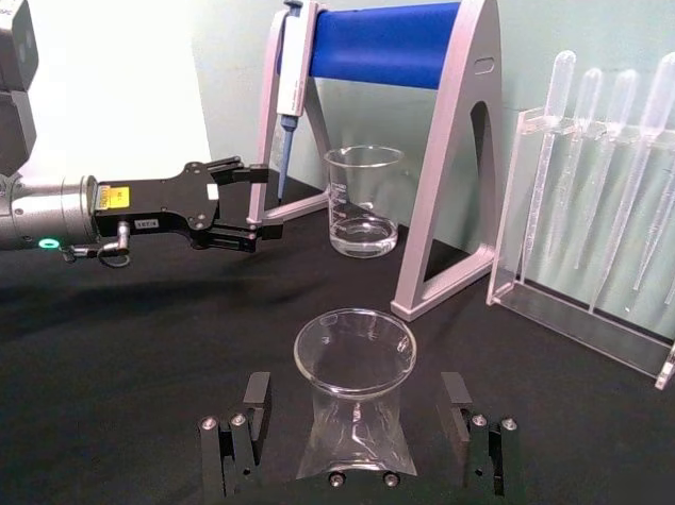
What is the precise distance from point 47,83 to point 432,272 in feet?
2.83

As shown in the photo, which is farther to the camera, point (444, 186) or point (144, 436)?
point (444, 186)

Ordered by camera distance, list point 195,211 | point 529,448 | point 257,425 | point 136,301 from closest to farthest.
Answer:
1. point 257,425
2. point 529,448
3. point 195,211
4. point 136,301

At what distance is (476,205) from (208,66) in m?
0.73

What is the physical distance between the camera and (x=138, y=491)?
25.7 centimetres

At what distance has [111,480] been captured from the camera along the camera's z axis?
10.41 inches

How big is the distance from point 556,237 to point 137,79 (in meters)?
0.92

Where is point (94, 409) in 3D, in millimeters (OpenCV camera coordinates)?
(-184, 119, 314)

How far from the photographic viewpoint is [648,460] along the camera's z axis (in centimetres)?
26.7

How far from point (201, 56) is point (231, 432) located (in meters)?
0.99

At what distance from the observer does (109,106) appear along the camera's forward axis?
36.03 inches

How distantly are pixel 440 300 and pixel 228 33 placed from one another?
2.271 feet

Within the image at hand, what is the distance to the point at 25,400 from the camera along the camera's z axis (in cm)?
32.5

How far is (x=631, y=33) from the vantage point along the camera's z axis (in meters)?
0.32

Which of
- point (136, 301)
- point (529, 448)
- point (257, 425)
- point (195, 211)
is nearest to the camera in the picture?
point (257, 425)

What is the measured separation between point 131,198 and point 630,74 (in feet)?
1.24

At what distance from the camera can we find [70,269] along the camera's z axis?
50.1 cm

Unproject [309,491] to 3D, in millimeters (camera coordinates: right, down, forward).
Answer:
(-7, 58, 101)

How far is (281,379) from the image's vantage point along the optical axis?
336mm

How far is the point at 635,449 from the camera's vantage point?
27.4 cm

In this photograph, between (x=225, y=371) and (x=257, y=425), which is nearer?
(x=257, y=425)

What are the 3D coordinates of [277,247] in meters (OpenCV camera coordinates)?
(-0.077, -0.007, 0.540)

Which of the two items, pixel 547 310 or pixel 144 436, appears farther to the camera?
pixel 547 310
